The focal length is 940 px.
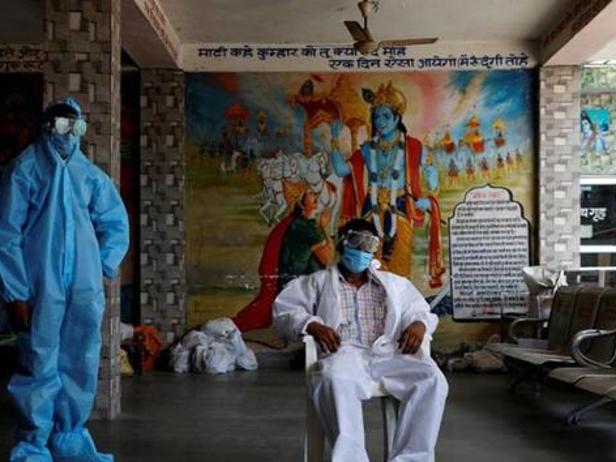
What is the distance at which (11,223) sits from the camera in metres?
4.44

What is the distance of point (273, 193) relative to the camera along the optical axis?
430 inches

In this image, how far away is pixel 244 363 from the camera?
10215 millimetres

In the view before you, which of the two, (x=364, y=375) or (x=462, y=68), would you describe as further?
(x=462, y=68)

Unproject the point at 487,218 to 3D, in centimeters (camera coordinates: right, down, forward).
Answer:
(208, -14, 1099)

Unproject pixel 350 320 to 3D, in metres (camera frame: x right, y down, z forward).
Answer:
(0.21, 0.44, 4.64)

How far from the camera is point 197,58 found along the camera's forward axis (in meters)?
10.9

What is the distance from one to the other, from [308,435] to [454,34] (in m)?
7.22

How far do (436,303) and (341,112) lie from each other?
8.13 ft

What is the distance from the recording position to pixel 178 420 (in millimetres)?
6481

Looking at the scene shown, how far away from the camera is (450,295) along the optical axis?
1096cm

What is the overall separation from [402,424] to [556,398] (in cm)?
376

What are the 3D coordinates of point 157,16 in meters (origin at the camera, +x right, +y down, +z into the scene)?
(-1.46, -2.08, 9.04)

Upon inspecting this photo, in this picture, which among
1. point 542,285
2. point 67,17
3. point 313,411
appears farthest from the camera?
point 542,285

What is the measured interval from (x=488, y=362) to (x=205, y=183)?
149 inches

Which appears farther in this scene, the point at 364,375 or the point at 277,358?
the point at 277,358

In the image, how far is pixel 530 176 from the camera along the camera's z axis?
11.0 metres

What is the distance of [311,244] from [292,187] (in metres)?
0.70

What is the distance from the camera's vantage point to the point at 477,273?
1095cm

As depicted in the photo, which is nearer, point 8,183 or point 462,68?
point 8,183

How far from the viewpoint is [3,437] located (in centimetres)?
584

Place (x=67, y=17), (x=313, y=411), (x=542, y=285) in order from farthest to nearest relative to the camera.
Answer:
1. (x=542, y=285)
2. (x=67, y=17)
3. (x=313, y=411)

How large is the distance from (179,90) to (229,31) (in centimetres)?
95
